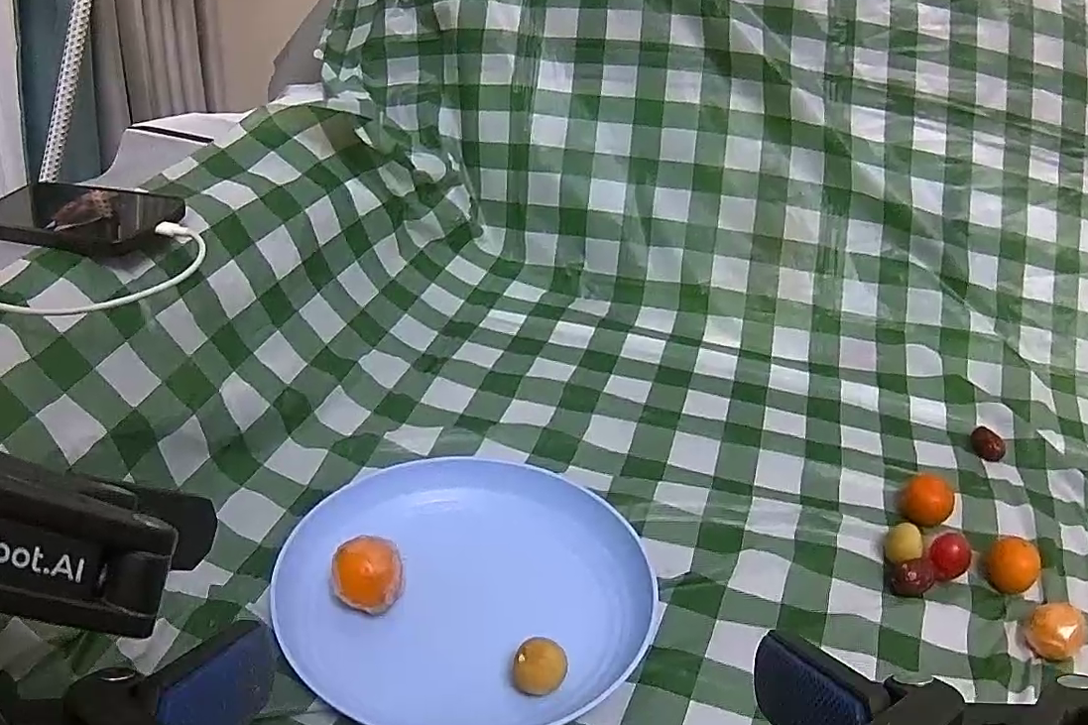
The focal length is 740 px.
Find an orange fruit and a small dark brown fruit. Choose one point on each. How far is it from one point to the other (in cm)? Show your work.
Orange fruit: at (364, 573), depth ~ 36.3 cm
Small dark brown fruit: at (987, 443), depth ~ 48.9 cm
Gap across the image ~ 44.4 cm
Depth gap = 48.9 - 36.3 = 12.6 cm
Total distance = sqrt(gap across the image**2 + depth gap**2) = sqrt(44.4**2 + 12.6**2) = 46.2 cm
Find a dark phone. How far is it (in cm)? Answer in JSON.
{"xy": [88, 220], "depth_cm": 39.9}
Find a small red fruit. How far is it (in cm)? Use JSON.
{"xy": [948, 551], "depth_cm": 39.4}
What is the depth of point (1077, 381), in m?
0.530
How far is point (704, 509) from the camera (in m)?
0.457
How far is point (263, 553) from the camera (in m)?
0.405
